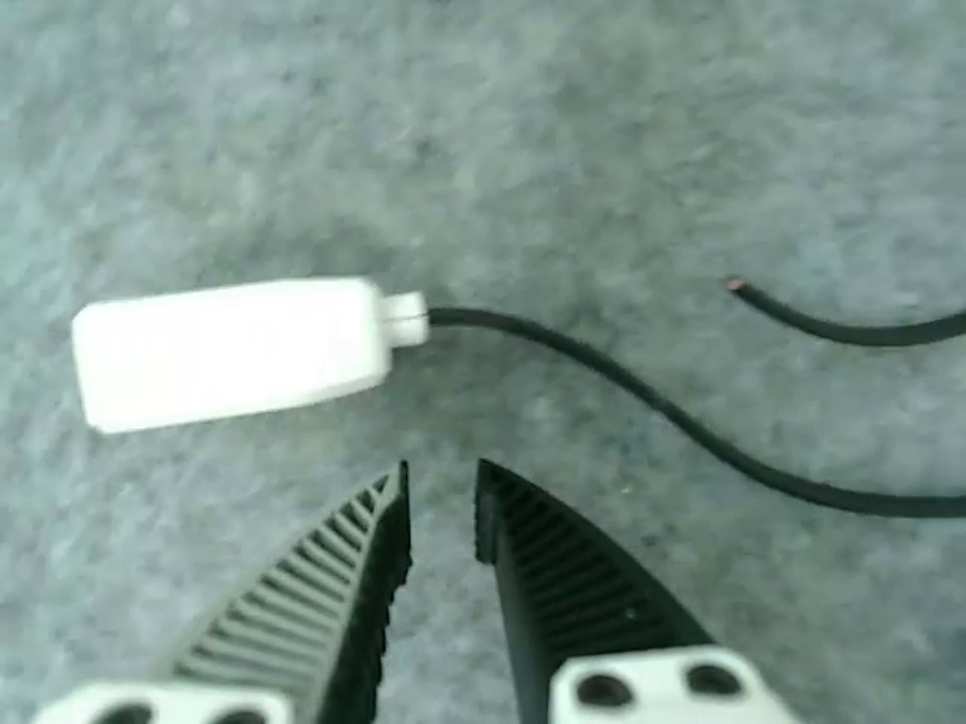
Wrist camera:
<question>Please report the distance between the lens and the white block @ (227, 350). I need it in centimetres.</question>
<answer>Close to 11.3 centimetres.</answer>
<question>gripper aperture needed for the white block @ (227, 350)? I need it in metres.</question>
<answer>The white block @ (227, 350): about 0.021 metres.</answer>
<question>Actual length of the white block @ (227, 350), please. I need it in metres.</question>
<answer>My estimate is 0.059 metres.</answer>
